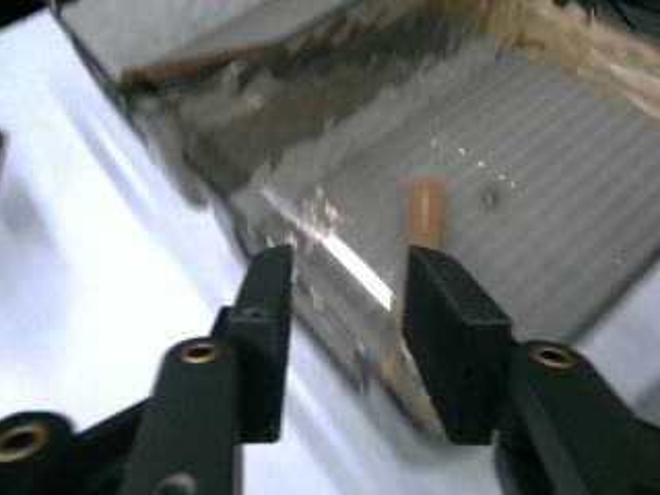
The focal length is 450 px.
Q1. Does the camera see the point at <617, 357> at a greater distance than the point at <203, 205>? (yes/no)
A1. No.

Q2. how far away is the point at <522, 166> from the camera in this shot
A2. Approx. 26.3 cm.

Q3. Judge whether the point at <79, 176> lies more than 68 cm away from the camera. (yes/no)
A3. No.

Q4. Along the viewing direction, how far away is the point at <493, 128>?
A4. Approx. 27.9 cm.

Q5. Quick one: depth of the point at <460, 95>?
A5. Approx. 29.5 cm.

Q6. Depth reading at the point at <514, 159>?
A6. Approx. 26.6 cm.

